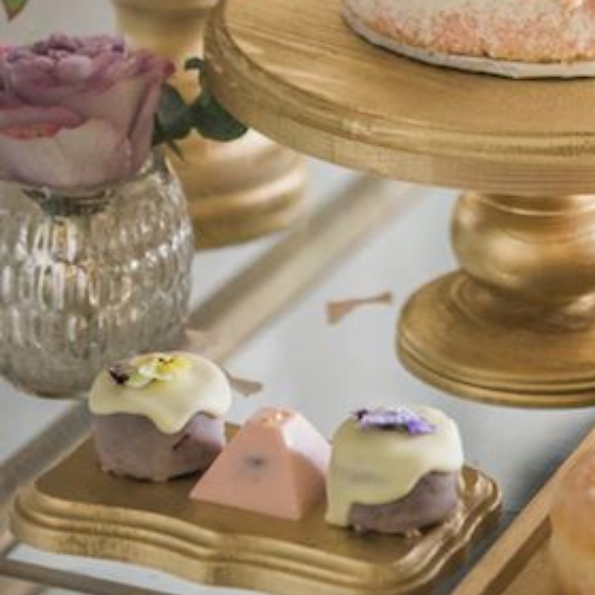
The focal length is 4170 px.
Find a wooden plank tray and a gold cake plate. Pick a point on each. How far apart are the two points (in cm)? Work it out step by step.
Wooden plank tray: pixel (247, 538), depth ~ 128.8 cm
Gold cake plate: pixel (538, 164), depth ~ 130.6 cm
Offset in the image plane ~ 14.5 cm
Depth offset = 130.6 - 128.8 = 1.8 cm
Straight-line distance = sqrt(offset in the image plane**2 + depth offset**2) = sqrt(14.5**2 + 1.8**2) = 14.6 cm
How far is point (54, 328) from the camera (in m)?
1.387
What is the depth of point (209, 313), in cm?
147.5
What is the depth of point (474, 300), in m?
1.463
